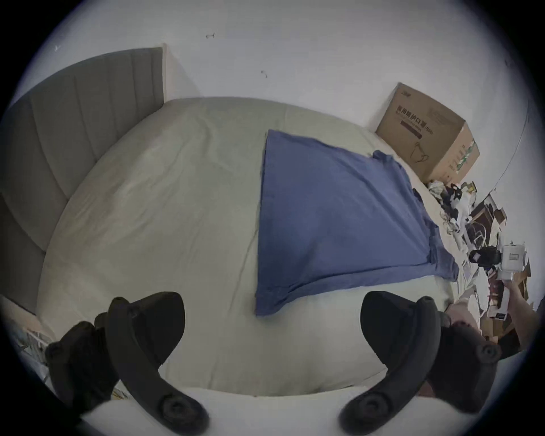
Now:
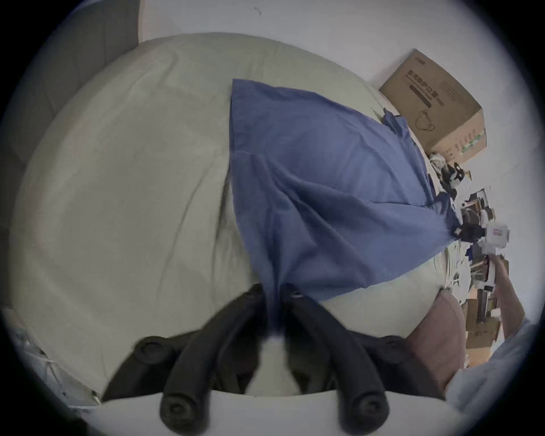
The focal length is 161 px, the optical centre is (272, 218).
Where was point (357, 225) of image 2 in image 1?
[359, 264]
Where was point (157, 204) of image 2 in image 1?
[228, 259]
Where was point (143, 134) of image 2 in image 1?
[205, 207]
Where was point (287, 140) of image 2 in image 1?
[305, 211]
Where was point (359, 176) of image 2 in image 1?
[358, 227]
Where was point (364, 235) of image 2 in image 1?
[365, 270]
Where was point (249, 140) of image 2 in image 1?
[281, 214]
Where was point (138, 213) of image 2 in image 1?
[214, 264]
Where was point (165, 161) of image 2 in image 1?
[228, 230]
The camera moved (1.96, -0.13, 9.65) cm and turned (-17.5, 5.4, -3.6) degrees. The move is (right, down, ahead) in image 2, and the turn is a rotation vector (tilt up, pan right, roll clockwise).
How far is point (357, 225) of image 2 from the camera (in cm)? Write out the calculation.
Match in image 1: (359, 264)
Lens distortion: too large to triangulate
Depth ≈ 18.8 cm
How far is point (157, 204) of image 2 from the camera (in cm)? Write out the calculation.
Match in image 1: (228, 259)
Lens distortion: too large to triangulate
Depth ≈ 12.3 cm
